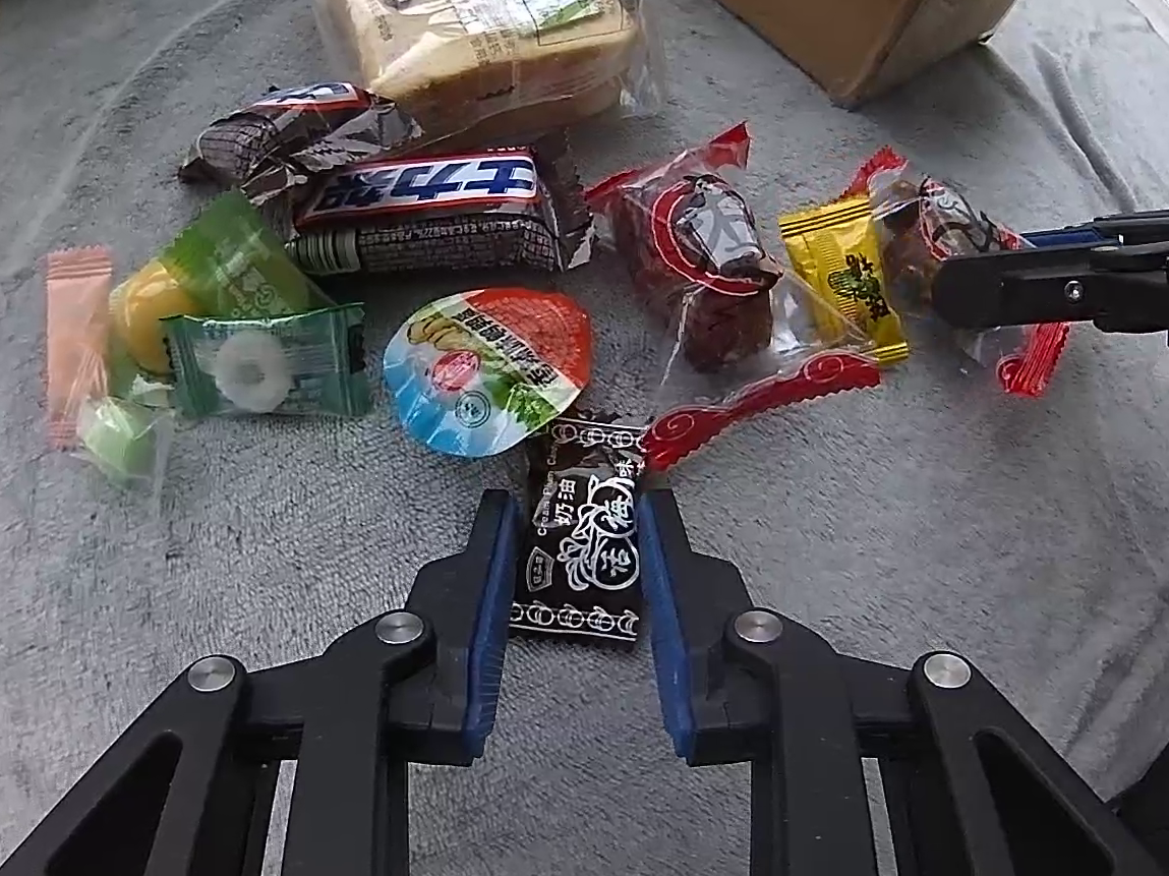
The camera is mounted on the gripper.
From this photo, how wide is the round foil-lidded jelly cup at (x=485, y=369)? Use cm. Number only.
4.2
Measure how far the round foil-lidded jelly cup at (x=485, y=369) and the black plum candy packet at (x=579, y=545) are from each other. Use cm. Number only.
3.9
